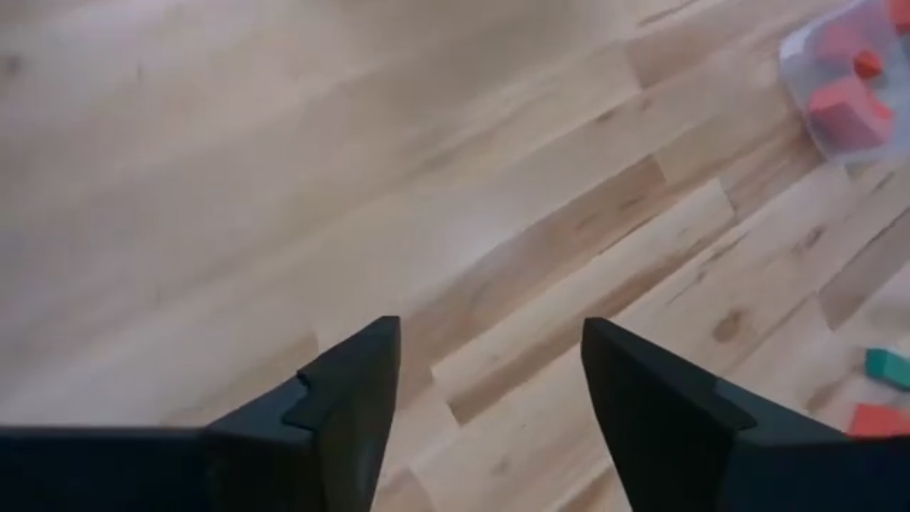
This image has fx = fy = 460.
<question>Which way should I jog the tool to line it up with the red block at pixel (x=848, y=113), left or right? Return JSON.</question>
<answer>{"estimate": "right"}</answer>
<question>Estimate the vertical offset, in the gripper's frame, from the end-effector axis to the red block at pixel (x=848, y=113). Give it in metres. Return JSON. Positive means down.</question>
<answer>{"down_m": -0.041}</answer>
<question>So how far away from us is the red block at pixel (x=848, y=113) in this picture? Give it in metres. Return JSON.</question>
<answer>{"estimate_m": 0.374}</answer>
